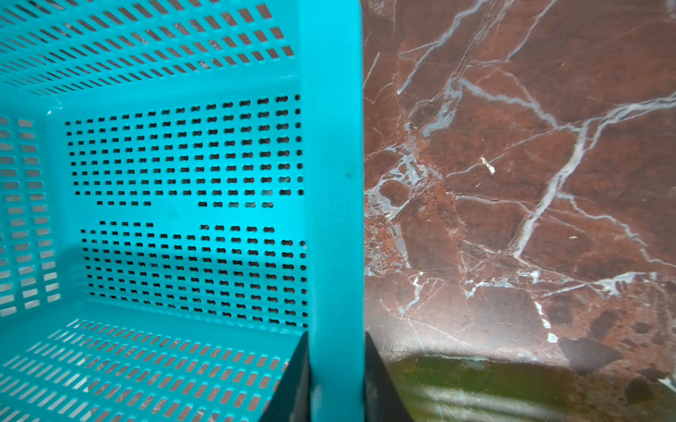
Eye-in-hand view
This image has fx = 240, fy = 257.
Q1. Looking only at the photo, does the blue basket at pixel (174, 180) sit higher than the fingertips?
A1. yes

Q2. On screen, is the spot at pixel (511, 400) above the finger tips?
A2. no

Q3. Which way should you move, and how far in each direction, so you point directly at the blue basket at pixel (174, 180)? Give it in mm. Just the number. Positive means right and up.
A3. -141, 15

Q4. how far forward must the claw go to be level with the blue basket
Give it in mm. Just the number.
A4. 139

